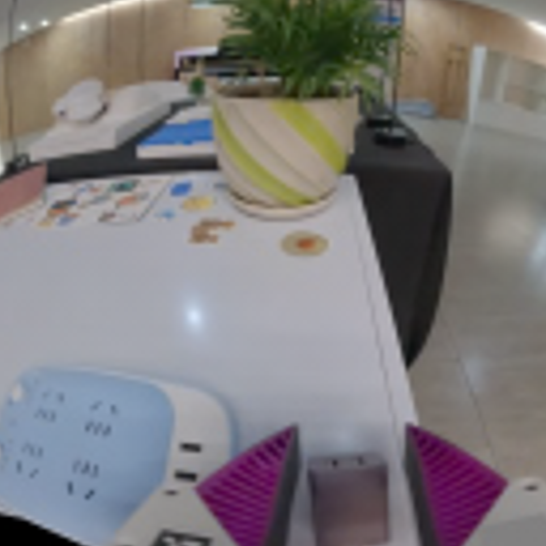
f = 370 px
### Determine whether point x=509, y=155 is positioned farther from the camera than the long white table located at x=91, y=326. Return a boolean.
true

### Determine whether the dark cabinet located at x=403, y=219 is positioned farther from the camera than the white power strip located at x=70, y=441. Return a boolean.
true

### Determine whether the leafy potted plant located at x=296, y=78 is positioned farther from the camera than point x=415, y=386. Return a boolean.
false

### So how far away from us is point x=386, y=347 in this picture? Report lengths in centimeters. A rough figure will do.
28cm

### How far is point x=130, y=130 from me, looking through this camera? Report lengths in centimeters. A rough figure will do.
96cm

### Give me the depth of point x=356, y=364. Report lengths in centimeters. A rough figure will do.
27cm

